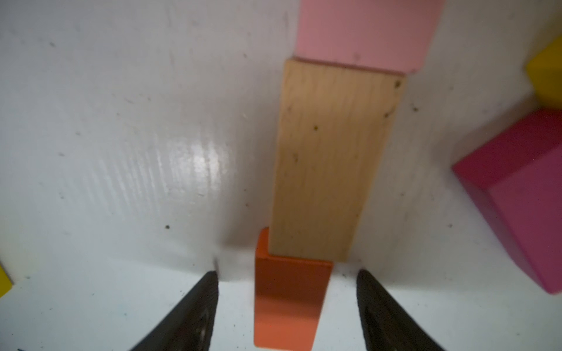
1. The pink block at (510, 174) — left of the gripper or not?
No
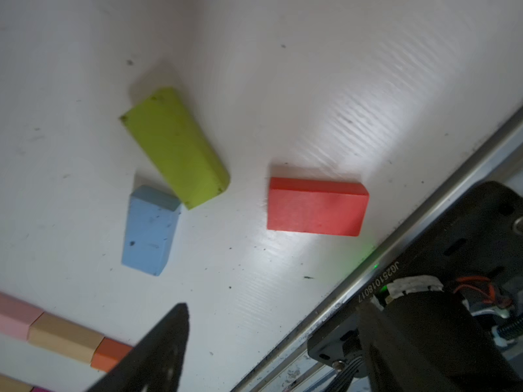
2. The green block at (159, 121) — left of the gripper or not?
Yes
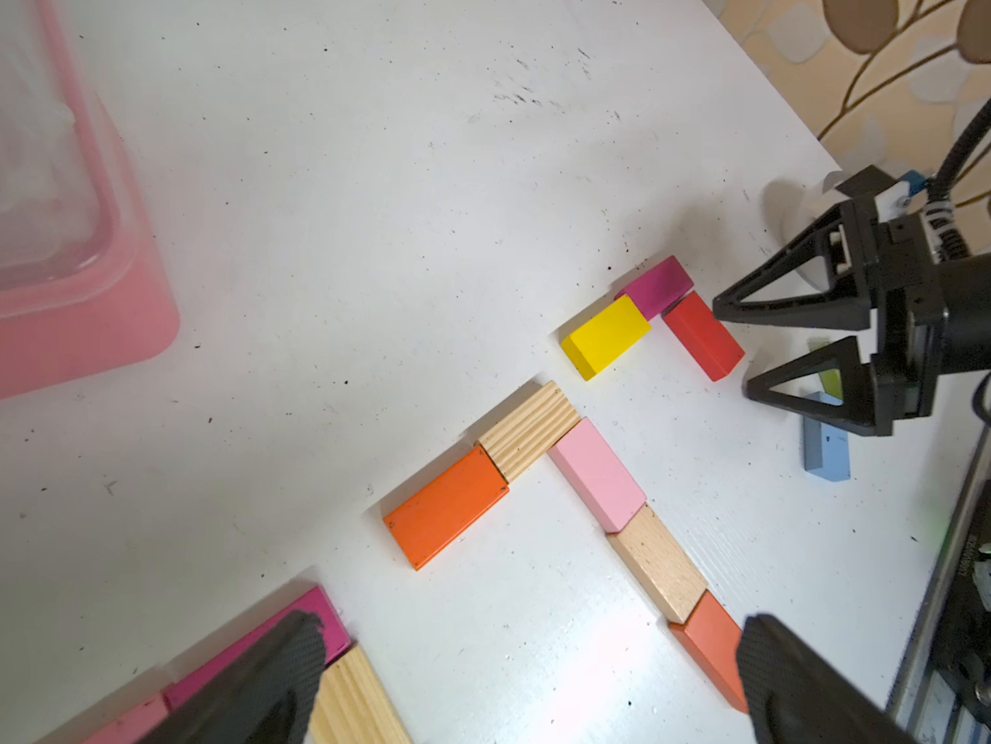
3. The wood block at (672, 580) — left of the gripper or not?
No
